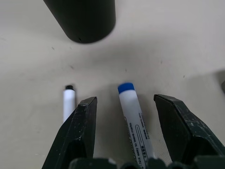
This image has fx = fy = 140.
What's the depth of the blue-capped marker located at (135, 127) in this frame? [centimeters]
10.2cm
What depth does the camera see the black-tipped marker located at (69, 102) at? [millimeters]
121mm
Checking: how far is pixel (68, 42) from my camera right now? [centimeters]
15.7cm
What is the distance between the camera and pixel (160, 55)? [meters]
0.136m
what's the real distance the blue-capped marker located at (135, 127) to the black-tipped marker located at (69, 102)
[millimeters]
60mm
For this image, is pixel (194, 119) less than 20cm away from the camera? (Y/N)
Y
